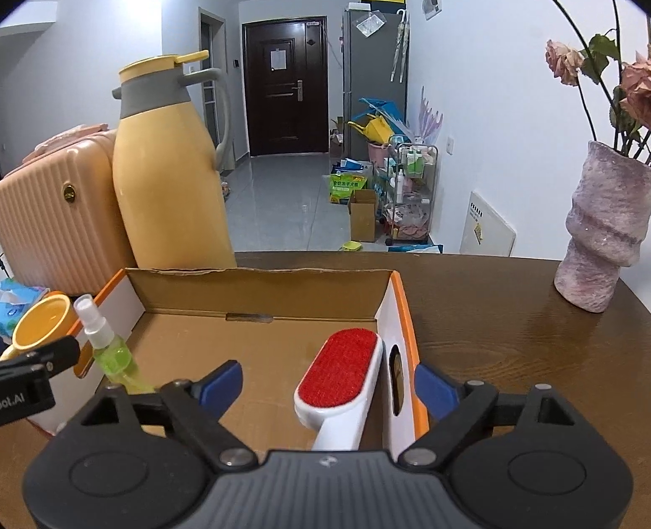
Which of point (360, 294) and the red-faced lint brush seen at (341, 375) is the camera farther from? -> Point (360, 294).
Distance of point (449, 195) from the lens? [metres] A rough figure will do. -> 1.59 m.
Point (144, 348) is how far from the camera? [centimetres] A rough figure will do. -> 31 cm.
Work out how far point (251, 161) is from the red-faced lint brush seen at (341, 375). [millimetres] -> 4438 mm.
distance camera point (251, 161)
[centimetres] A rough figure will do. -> 423 cm.
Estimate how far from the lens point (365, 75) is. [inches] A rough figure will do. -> 93 in.
